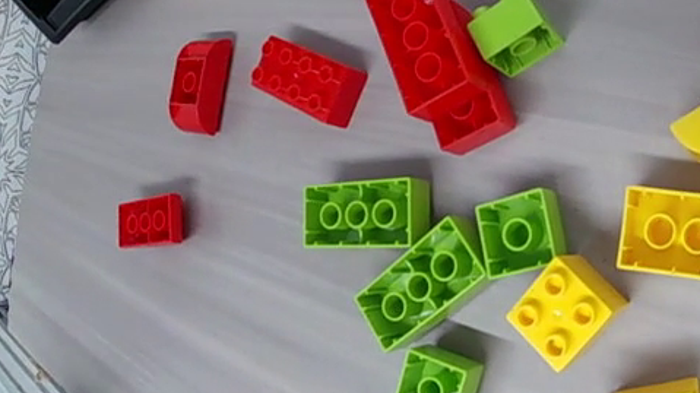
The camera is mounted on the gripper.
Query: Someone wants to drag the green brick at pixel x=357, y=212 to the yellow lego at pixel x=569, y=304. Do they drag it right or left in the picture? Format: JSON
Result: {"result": "right"}
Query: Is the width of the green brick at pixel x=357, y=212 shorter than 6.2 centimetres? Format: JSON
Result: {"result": true}
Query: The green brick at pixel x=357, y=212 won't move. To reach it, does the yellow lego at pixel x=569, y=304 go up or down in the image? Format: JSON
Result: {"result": "up"}
